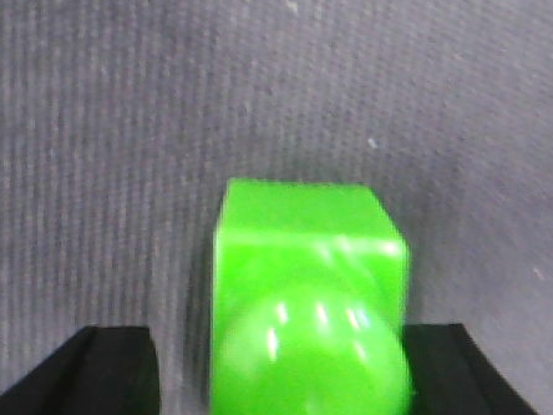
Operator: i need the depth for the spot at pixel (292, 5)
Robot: Maybe 11.9 centimeters.
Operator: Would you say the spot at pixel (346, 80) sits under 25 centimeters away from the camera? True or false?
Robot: True
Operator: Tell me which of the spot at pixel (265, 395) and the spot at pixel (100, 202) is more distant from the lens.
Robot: That would be the spot at pixel (100, 202).
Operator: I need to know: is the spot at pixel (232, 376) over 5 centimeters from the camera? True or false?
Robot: True
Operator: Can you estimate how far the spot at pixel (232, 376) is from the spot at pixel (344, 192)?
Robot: 4.6 centimeters
